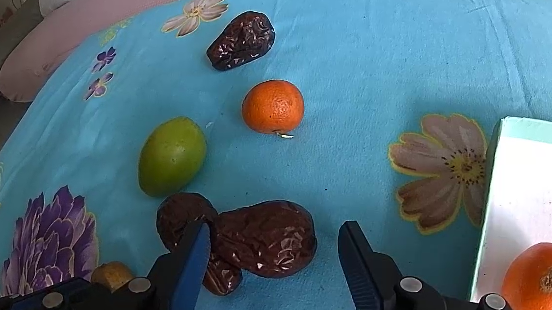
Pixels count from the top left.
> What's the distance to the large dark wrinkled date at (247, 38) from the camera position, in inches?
Roughly 8.3 in
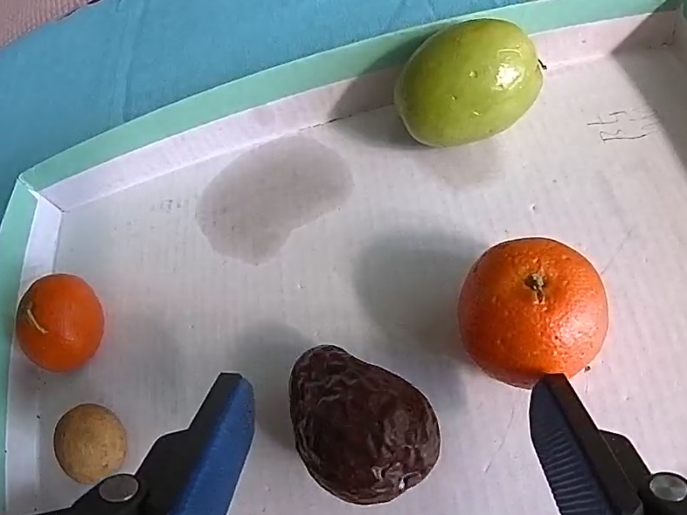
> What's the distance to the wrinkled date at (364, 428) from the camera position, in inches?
Roughly 4.6 in
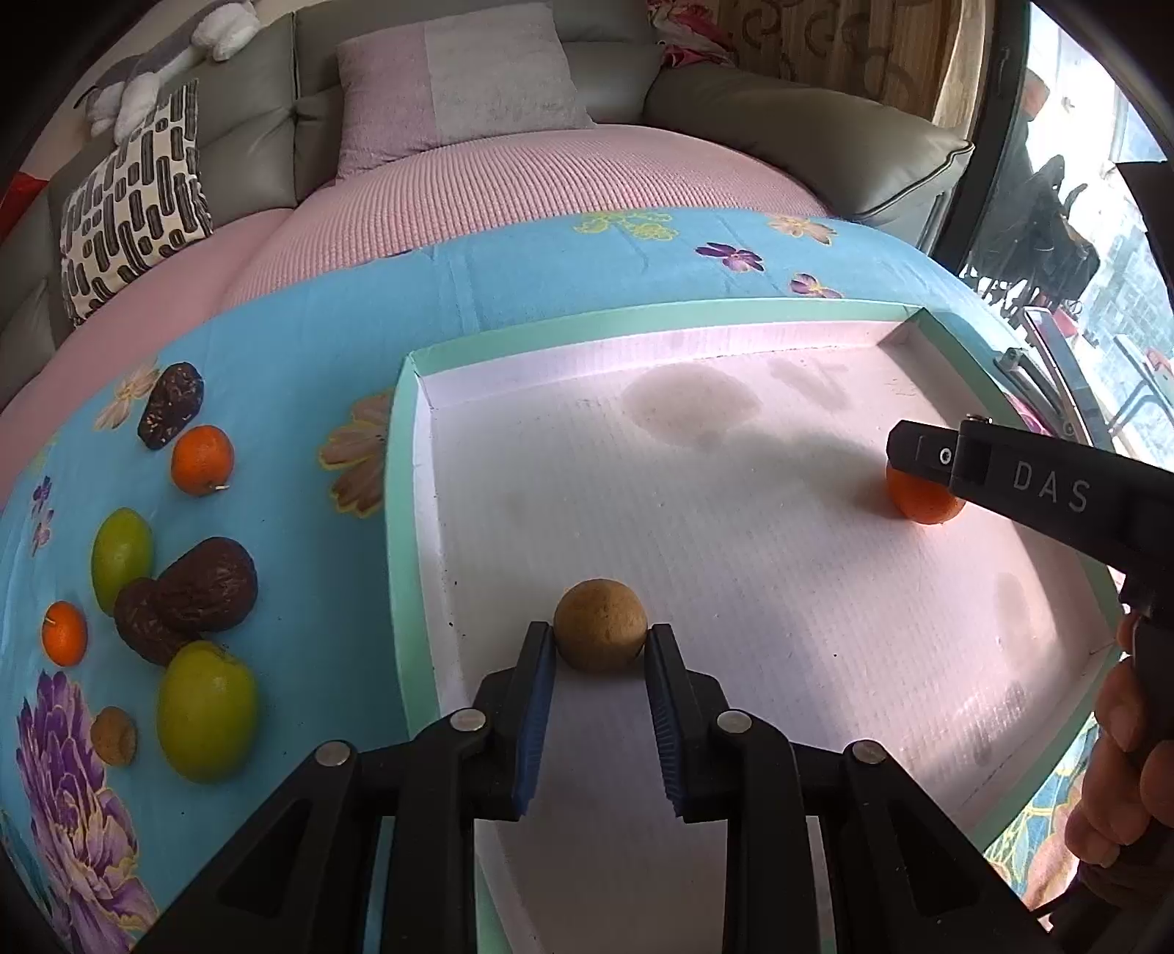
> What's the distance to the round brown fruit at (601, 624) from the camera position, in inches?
Roughly 4.4 in
